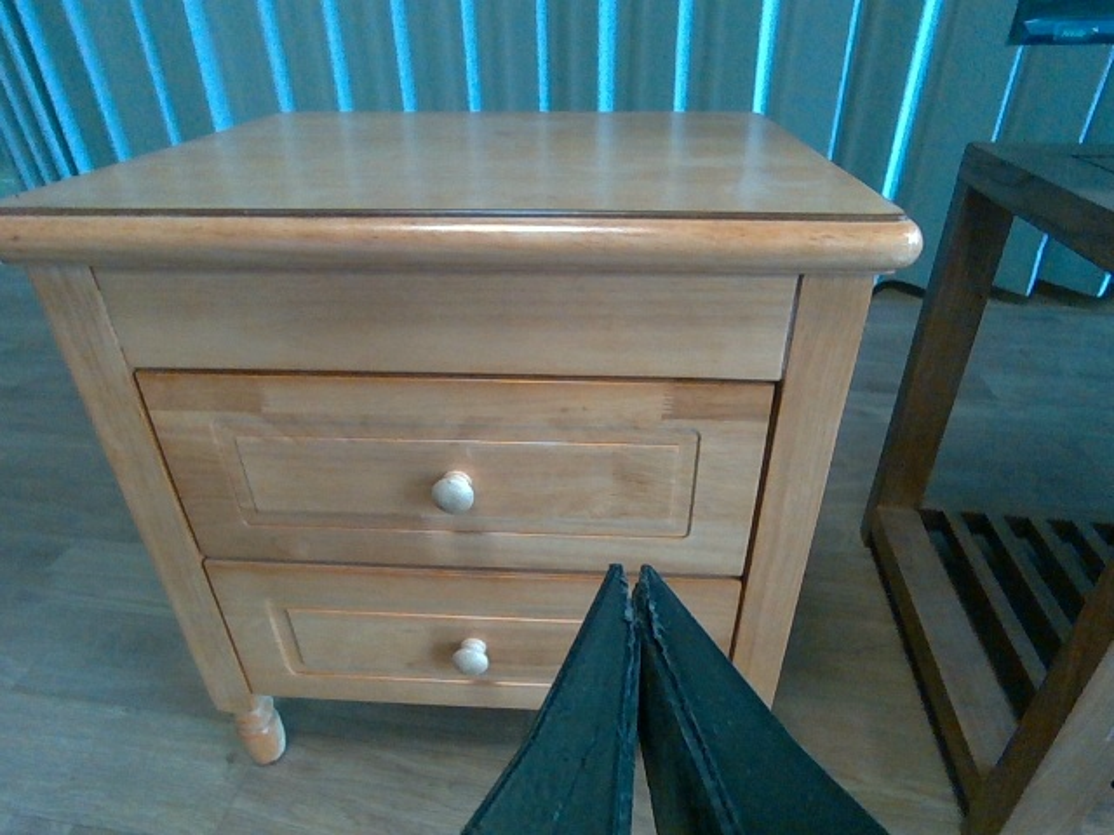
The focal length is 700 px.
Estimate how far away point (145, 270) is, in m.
0.366
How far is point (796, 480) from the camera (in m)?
0.412
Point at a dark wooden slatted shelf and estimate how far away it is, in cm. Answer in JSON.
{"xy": [1001, 524], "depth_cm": 79.9}
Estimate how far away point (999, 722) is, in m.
0.585
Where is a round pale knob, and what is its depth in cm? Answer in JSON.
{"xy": [455, 493], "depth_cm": 41.0}
